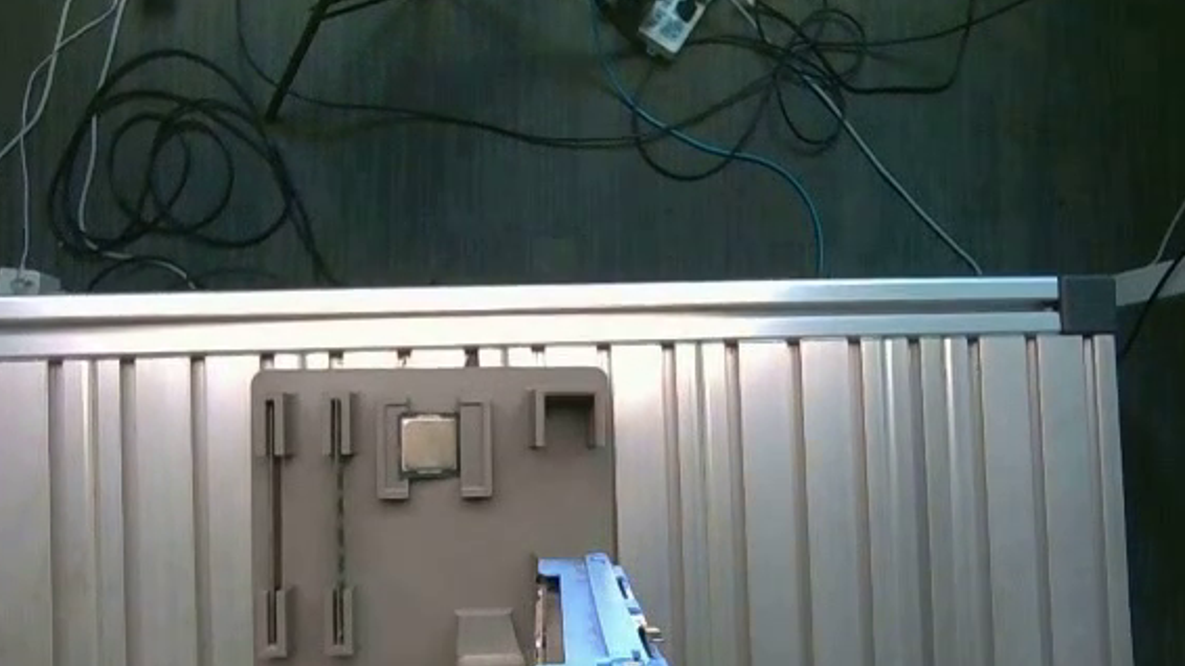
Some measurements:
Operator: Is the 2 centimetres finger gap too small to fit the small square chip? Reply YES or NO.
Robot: YES.
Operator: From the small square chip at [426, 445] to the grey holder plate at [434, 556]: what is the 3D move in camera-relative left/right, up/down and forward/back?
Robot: Right 0.4 centimetres / down 6.5 centimetres / forward 0.7 centimetres.
